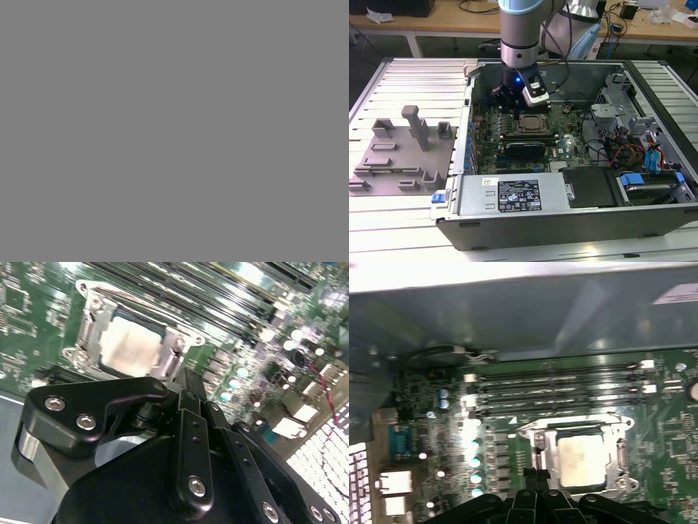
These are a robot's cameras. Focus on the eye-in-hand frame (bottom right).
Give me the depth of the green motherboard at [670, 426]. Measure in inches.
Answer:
7.7in
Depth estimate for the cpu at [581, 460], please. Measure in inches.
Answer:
7.4in
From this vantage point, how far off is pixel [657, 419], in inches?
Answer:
7.7in
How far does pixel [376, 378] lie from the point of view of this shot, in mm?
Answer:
133mm
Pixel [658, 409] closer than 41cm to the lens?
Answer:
Yes
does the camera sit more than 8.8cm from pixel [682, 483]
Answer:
Yes
